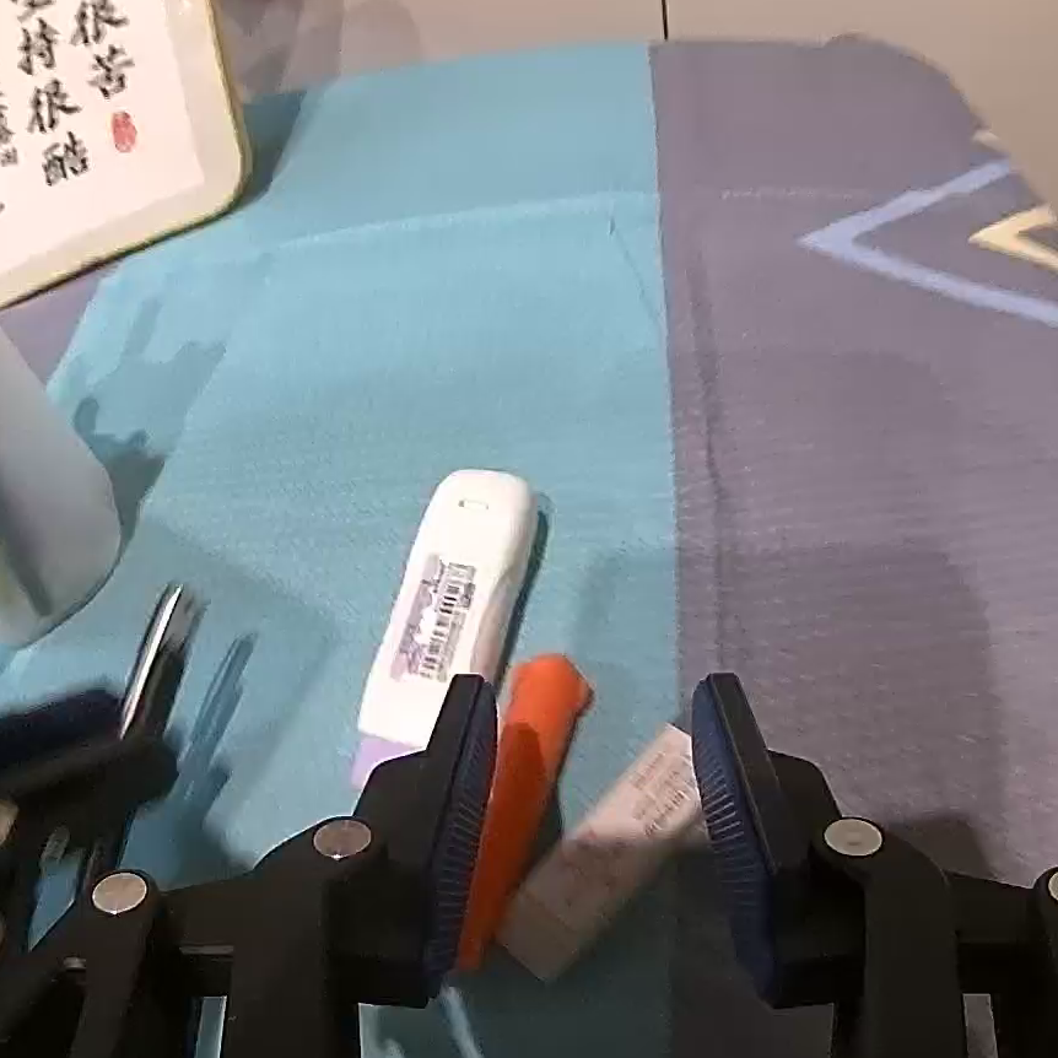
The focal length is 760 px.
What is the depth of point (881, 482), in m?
0.182
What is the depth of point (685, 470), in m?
0.192
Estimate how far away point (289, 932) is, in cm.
6.2
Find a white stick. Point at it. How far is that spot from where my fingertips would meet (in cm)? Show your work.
Where the fingertips would meet: at (596, 708), depth ~ 12.9 cm
White stick: at (463, 606), depth ~ 15.6 cm
Ahead = object depth - fingertip depth = 15.6 - 12.9 = 2.7 cm
Right of the fingertips ~ -2.8 cm
Down from the fingertips ~ -1.4 cm
Straight-line distance = sqrt(ahead**2 + right**2 + down**2) = sqrt(2.7**2 + (-2.8)**2 + (-1.4)**2) = 4.1 cm
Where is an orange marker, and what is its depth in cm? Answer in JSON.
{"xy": [529, 766], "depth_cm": 14.1}
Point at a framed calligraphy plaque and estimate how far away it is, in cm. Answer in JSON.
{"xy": [68, 54], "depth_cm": 24.9}
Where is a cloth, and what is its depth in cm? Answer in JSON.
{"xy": [905, 424], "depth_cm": 19.3}
